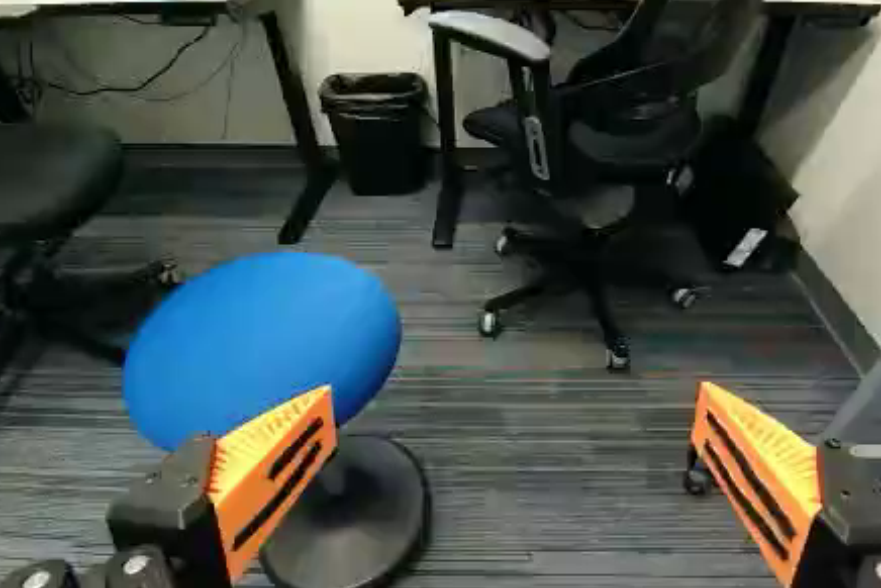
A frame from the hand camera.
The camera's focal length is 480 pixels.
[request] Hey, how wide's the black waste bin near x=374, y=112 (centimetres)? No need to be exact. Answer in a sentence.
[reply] The breadth of the black waste bin near x=374, y=112 is about 31 cm.
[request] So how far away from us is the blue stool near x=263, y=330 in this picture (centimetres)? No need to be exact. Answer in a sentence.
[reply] From the lens, the blue stool near x=263, y=330 is about 56 cm away.
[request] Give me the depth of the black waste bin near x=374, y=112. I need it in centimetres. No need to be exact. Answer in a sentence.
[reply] The black waste bin near x=374, y=112 is at a depth of 172 cm.
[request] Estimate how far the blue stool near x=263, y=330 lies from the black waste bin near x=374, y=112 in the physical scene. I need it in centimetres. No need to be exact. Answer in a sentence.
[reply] The direct distance between the black waste bin near x=374, y=112 and the blue stool near x=263, y=330 works out to 137 cm.
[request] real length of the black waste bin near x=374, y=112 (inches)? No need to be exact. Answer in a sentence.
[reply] The span of the black waste bin near x=374, y=112 along its longest direction is 18 in.
